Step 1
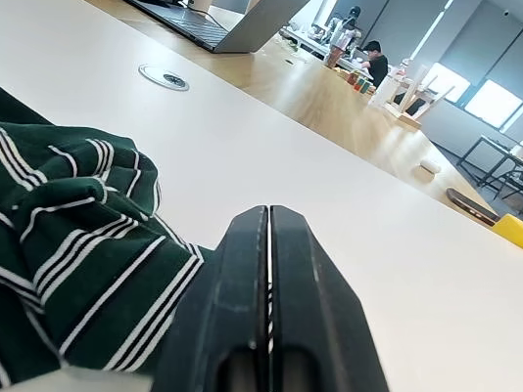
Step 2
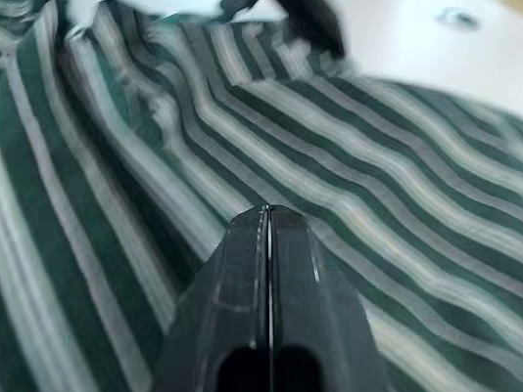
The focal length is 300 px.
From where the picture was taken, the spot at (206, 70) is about 21.3 centimetres away.
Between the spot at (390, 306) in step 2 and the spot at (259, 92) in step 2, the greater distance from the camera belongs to the spot at (259, 92) in step 2.
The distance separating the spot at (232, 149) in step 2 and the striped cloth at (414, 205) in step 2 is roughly 11.2 centimetres.
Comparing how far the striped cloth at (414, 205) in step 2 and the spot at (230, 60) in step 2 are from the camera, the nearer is the striped cloth at (414, 205) in step 2.
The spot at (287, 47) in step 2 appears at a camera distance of 24.2 centimetres.
